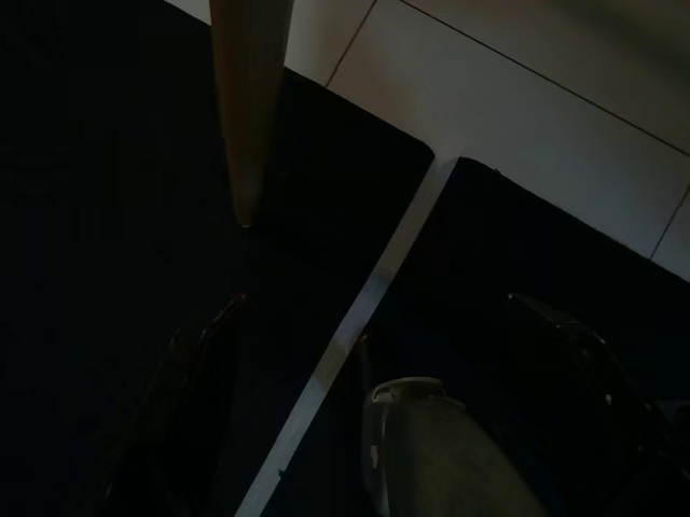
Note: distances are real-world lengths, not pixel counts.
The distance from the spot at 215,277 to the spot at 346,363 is 193 millimetres.
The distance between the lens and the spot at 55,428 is 513 millimetres.
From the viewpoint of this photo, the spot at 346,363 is 538 millimetres away.
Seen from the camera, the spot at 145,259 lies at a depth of 524 millimetres.
